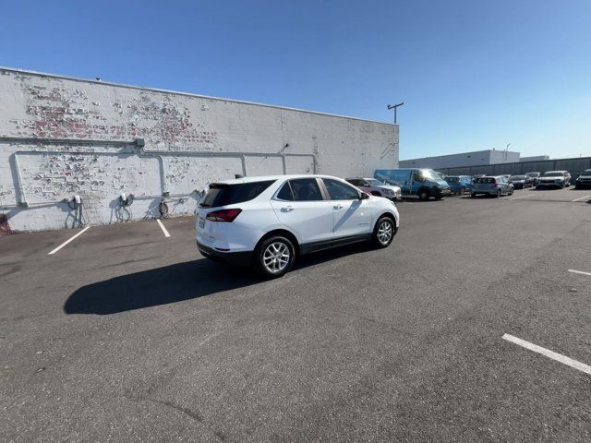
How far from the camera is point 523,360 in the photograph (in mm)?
2594

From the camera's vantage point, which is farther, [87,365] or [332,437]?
[87,365]

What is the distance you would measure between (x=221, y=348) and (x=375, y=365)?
1579mm

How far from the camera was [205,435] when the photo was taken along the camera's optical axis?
1.94 metres

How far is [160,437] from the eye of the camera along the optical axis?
1.93 meters

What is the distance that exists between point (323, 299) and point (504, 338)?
2103 mm

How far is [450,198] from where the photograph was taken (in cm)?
2014

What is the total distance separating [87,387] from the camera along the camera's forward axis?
8.05ft

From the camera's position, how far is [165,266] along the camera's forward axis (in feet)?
19.5

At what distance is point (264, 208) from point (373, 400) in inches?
125

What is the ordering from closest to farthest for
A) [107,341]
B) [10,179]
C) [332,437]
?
1. [332,437]
2. [107,341]
3. [10,179]

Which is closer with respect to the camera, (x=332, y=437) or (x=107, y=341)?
(x=332, y=437)

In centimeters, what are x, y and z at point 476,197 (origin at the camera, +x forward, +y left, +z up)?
(2039, -1326, 172)

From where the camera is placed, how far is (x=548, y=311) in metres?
3.45

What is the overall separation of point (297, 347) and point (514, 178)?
34220 millimetres

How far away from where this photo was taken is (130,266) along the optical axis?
6.05 metres

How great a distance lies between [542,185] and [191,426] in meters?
33.7

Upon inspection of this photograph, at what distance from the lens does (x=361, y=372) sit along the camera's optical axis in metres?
2.51

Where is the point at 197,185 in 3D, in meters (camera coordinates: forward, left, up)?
(14.45, 5.10, 1.84)

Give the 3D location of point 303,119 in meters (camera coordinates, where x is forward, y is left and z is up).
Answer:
(18.08, -0.51, 6.61)

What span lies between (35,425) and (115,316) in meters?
1.80

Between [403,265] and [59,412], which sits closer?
[59,412]

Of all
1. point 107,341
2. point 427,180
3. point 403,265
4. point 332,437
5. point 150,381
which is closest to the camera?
point 332,437
